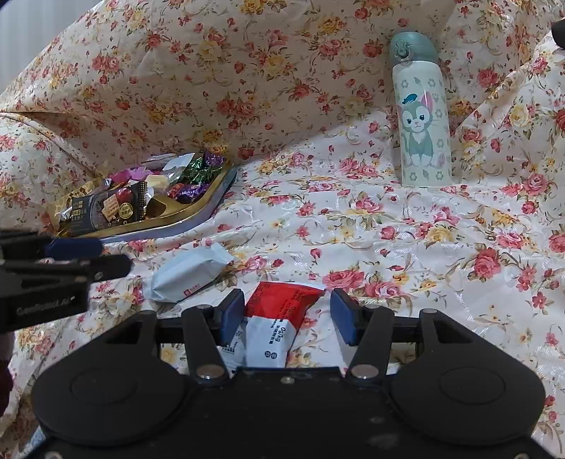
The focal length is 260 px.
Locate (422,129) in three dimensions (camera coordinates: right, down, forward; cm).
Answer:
(14.7, -11.3, 25.0)

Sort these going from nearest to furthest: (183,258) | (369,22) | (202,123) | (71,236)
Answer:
(183,258), (369,22), (71,236), (202,123)

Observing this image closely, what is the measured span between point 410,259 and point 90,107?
51.1cm

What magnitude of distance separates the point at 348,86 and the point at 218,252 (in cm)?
28.3

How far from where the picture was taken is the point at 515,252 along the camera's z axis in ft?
0.488

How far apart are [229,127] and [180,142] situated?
0.311ft

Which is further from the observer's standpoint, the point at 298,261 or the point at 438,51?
the point at 438,51

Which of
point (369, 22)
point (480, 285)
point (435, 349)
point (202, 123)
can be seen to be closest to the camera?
point (435, 349)

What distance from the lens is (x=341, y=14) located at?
23.1 centimetres

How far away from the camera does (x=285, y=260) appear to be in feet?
0.689

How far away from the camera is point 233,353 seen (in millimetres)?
136

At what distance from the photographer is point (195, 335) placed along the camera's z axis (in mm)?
71

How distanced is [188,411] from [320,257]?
0.170 meters

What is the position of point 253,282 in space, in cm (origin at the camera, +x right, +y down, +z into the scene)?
(-2.8, 3.9, 19.7)

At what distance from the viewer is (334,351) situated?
136 mm

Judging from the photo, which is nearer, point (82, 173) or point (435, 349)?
point (435, 349)

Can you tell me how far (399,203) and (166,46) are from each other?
0.358 meters

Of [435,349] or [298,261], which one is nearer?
[435,349]

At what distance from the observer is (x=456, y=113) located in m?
0.267

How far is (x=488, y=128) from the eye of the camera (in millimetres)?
231

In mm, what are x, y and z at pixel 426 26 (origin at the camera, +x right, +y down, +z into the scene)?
(172, -257, 222)

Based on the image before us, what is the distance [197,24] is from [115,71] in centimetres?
15.0

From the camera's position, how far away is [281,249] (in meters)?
0.223
